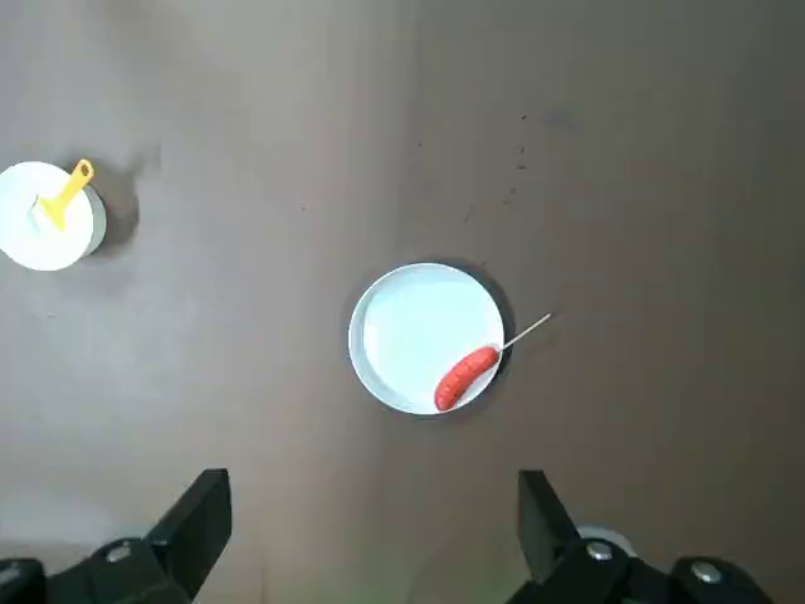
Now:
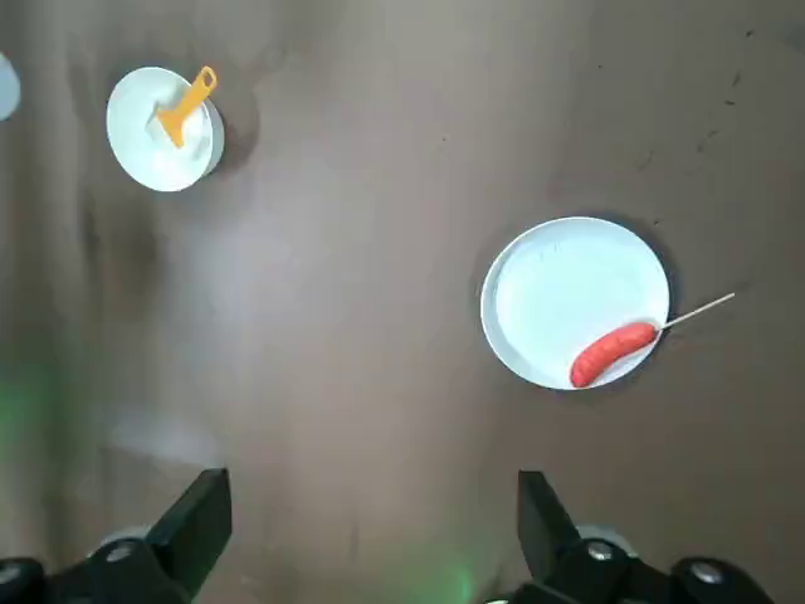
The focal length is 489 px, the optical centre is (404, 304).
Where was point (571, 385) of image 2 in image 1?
[436, 410]
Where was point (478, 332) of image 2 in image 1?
[350, 371]
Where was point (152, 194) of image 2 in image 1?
[36, 275]
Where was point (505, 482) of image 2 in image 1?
[395, 511]
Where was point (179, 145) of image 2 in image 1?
[61, 228]
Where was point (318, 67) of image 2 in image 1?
[189, 156]
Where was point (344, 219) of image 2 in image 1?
[221, 283]
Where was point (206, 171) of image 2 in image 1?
[89, 250]
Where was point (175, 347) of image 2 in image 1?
[64, 422]
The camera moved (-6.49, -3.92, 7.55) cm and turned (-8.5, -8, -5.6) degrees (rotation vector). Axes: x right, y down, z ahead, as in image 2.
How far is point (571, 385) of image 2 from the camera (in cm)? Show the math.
Match in image 1: (436, 410)
Lens distortion: small
With the camera's turn undone = (436, 410) rotated by (8.5, 8, 5.6) degrees = (497, 343)
Shift in x = 497 - 571 = -74 px
Pixels from centre = 497 - 404 = 93 px
Depth = (focal length * move right - pixels from centre * move ahead) / shift = (489 * (-6.49) - 93 * 7.55) / (-74) = (-3173.61 - 702.15) / (-74) = -3875.76 / (-74) = 52.4 cm
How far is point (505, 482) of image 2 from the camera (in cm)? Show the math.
Match in image 1: (395, 511)
Lens distortion: small
With the camera's turn undone = (395, 511) rotated by (8.5, 8, 5.6) degrees = (446, 432)
Shift in x = 446 - 505 = -59 px
Pixels from centre = 446 - 404 = 42 px
Depth = (focal length * move right - pixels from centre * move ahead) / shift = (489 * (-6.49) - 42 * 7.55) / (-59) = (-3173.61 - 317.1) / (-59) = -3490.71 / (-59) = 59.2 cm
